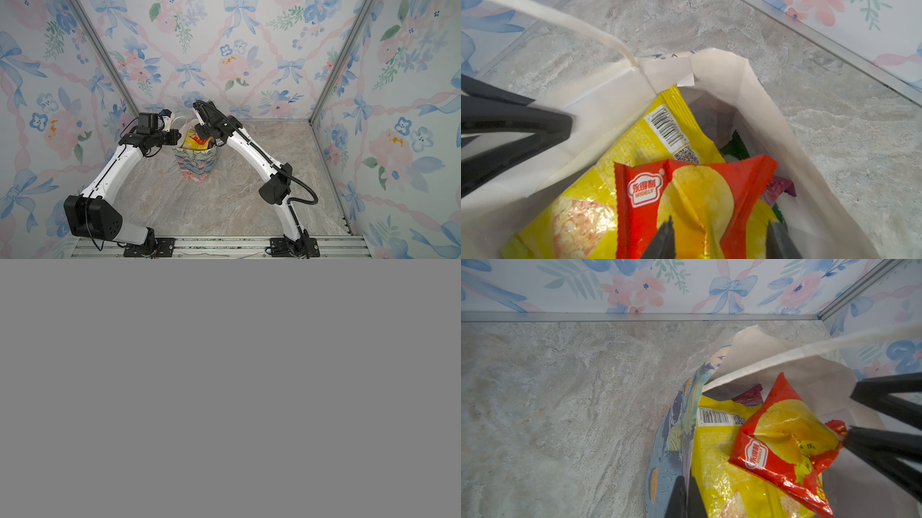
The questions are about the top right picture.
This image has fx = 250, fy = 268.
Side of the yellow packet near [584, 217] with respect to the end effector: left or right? left
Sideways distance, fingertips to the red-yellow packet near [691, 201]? left by 14 mm
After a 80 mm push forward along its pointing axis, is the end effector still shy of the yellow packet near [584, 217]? no
